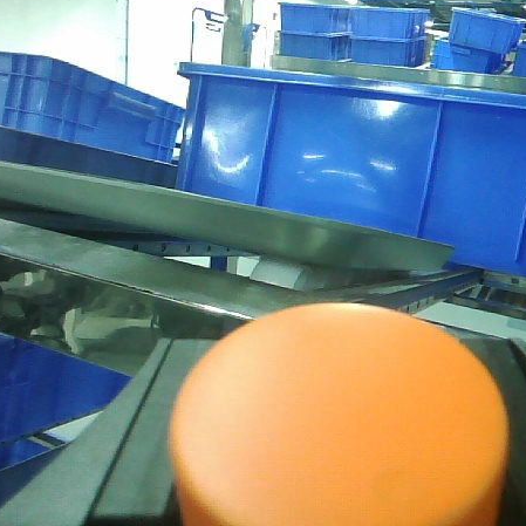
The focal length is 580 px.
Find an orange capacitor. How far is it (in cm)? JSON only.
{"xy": [330, 414], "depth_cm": 7.1}
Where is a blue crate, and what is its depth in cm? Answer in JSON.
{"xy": [416, 151], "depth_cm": 60.4}
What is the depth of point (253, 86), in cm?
66.5
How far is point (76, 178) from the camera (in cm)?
31.0
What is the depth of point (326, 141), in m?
0.637
